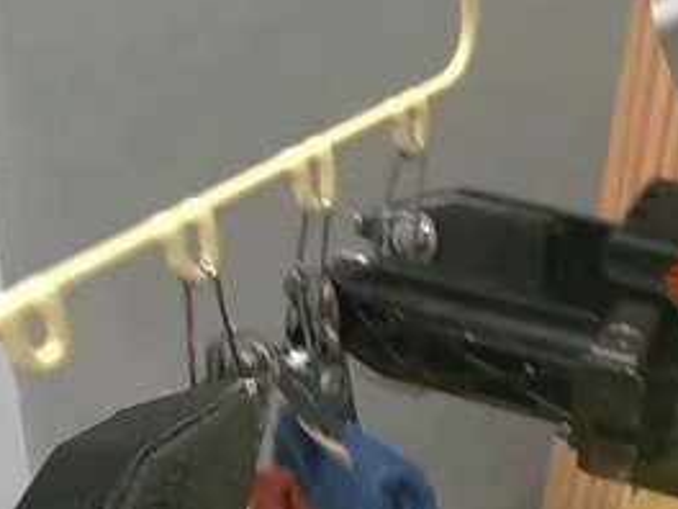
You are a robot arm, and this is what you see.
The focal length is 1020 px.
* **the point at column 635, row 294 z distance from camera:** 18 cm
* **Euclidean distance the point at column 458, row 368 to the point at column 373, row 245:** 3 cm
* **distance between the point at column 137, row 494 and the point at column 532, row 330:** 12 cm
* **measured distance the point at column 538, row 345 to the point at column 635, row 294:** 2 cm
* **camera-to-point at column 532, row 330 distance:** 18 cm
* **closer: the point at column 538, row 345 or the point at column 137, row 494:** the point at column 137, row 494
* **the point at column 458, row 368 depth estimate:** 19 cm
